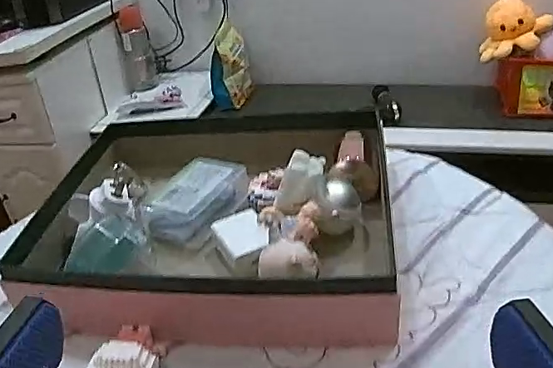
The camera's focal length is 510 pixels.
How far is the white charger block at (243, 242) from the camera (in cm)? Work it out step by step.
Actual span ≈ 4.1 cm
Edge pixels: (219, 254), (268, 230)
Span in pixels = √((268 - 219)² + (254 - 230)²) = 55 px
Depth = focal length · actual span / span in pixels = 510 · 4.1 / 55 = 38.0 cm
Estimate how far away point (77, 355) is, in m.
0.324
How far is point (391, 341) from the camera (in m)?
0.307
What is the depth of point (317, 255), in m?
0.393
